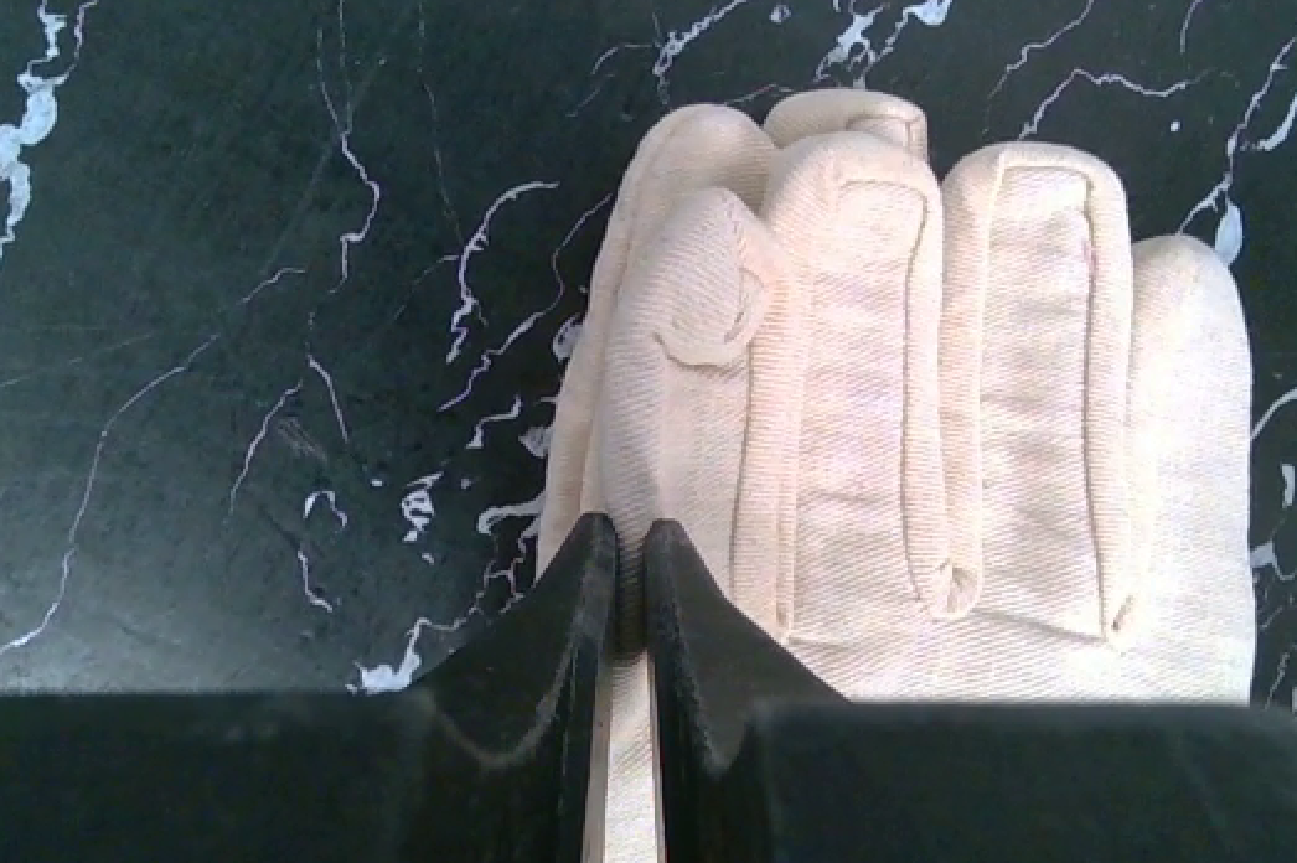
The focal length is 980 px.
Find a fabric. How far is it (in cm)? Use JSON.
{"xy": [938, 420], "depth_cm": 17.4}
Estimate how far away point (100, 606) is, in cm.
17.2
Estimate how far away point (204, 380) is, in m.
0.174
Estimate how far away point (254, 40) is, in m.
0.173
